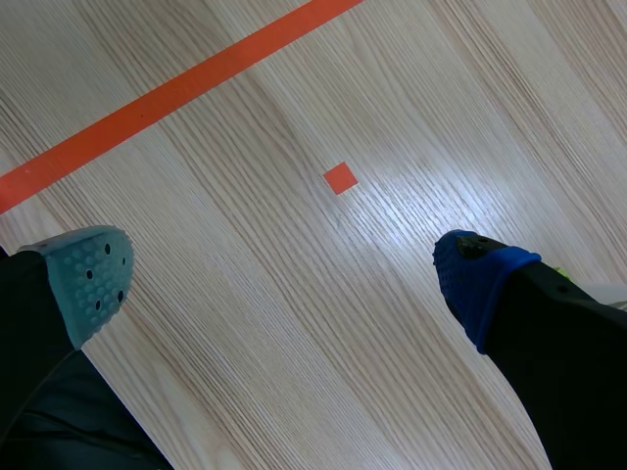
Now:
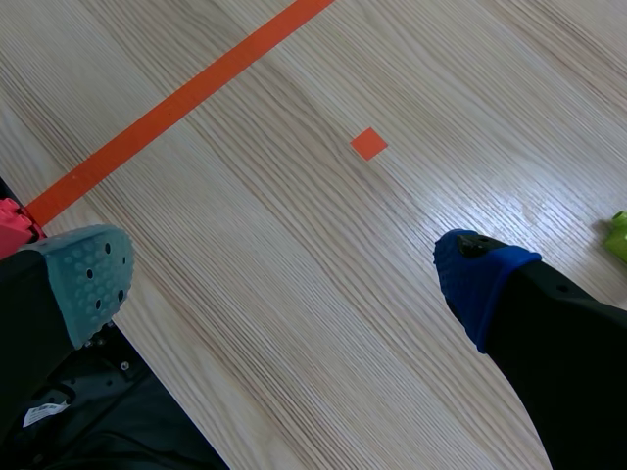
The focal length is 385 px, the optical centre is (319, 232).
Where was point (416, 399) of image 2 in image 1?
[353, 417]
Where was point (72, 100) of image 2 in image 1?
[27, 80]
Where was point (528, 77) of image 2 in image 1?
[488, 135]
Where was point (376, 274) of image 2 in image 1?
[332, 304]
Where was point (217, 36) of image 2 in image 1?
[201, 37]
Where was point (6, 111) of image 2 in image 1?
out of view
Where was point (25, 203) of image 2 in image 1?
out of view
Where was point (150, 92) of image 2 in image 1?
[121, 88]
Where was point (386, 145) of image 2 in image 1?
[356, 181]
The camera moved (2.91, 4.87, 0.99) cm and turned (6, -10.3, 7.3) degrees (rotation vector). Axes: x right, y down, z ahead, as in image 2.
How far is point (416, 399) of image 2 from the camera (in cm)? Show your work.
In image 1: (353, 417)
Lens distortion: small
Without the rotation = (353, 417) rotated by (-6, 10.3, -7.3) degrees = (458, 467)
Parallax in y = 467 − 399 = 68 px
Pixels from centre = 467 − 232 = 235 px
Depth = (focal length × move down − pixels from centre × move ahead) / parallax = (385 × 4.87 − 235 × 0.99) / 68 = (1874.95 − 232.65) / 68 = 1642.3 / 68 = 24.2 cm
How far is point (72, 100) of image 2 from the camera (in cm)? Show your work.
In image 1: (27, 80)
Lens distortion: too large to triangulate
Estimated depth ≈ 28.3 cm
